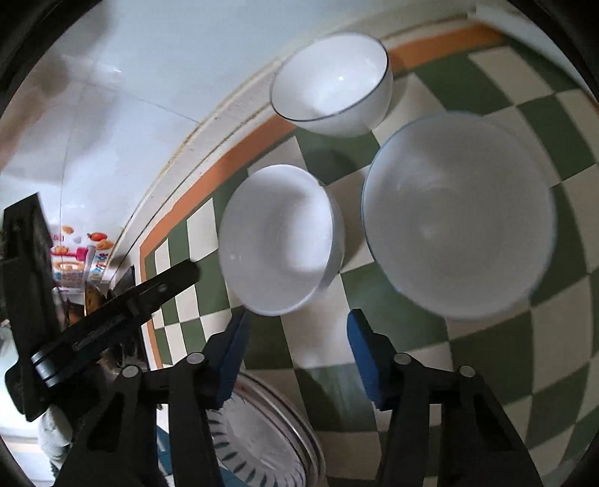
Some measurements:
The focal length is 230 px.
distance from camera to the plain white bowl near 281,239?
about 20.5 cm
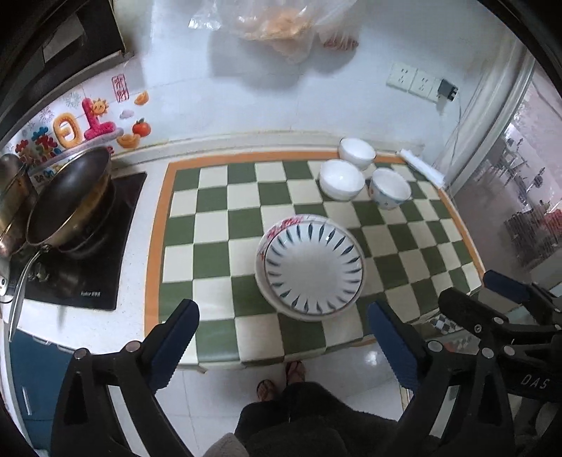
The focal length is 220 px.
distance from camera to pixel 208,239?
about 43.3 cm
